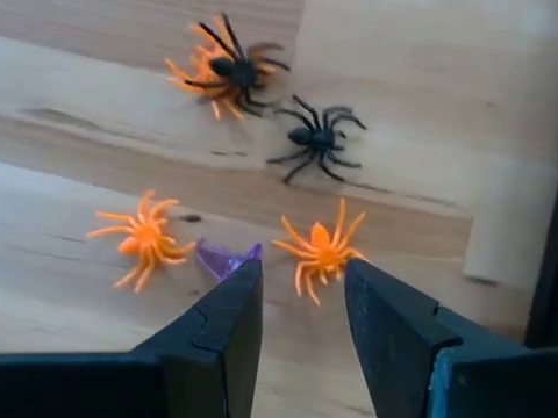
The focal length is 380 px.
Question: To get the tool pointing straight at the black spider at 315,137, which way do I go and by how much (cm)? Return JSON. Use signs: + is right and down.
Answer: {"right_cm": 0.4, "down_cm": -3.3}

